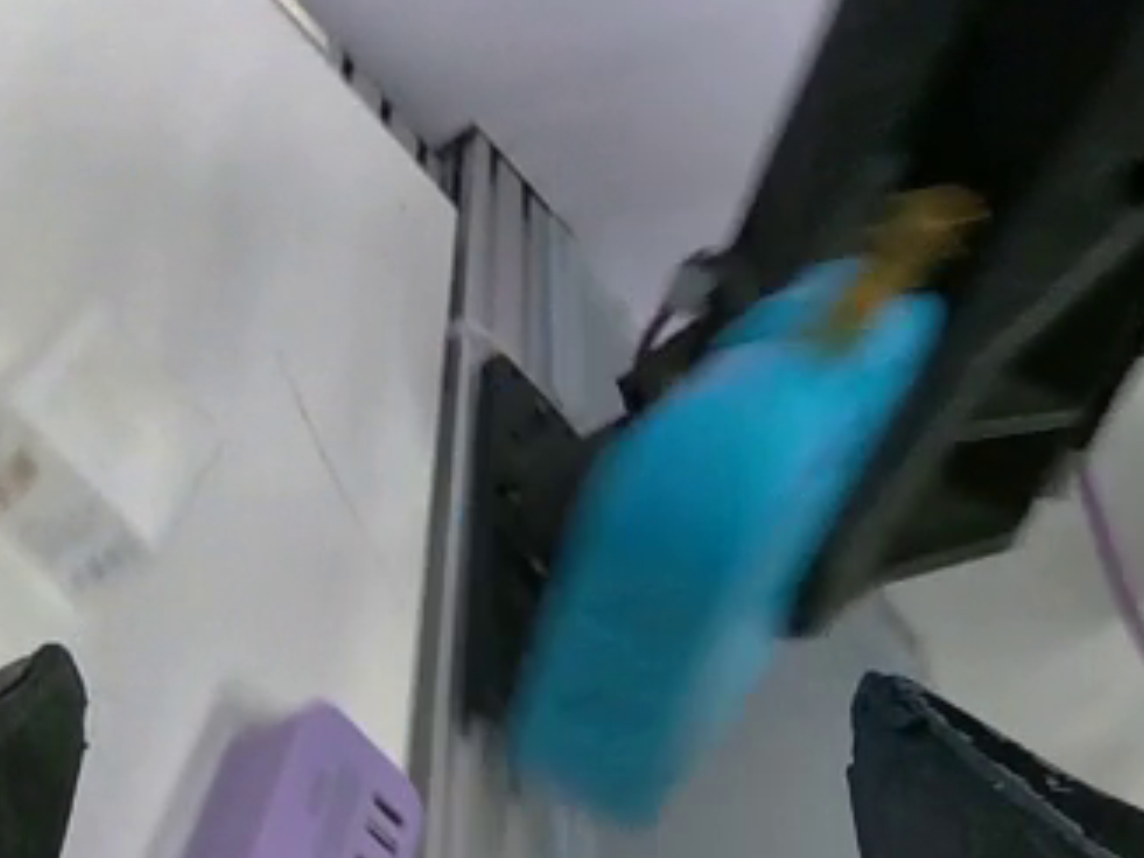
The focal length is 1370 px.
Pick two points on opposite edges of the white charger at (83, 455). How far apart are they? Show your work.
True span: about 6.0 cm
Endpoints: (4, 535), (162, 376)
Span in pixels = sqrt((162 - 4)^2 + (535 - 376)^2) = 224 px
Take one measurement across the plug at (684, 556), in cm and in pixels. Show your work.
True span: about 6.6 cm
Endpoints: (557, 798), (842, 256)
Span in pixels = sqrt((842 - 557)^2 + (798 - 256)^2) = 612 px
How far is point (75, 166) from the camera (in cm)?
43.1
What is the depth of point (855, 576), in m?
0.18
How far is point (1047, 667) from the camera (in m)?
1.16
